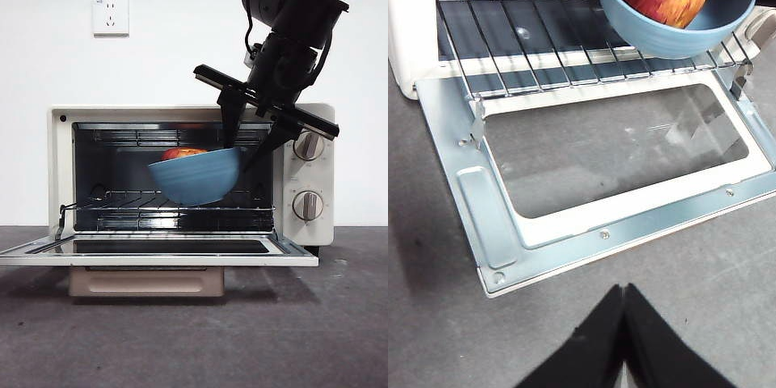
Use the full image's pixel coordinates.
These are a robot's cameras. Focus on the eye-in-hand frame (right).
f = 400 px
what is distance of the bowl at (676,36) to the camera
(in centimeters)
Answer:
27.8 centimeters
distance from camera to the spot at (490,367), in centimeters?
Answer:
26.6 centimeters
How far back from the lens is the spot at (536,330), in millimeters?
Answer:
284 millimeters
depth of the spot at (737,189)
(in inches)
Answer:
13.3 inches
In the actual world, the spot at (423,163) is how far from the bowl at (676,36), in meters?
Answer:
0.207 meters
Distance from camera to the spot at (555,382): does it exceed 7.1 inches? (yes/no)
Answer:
No
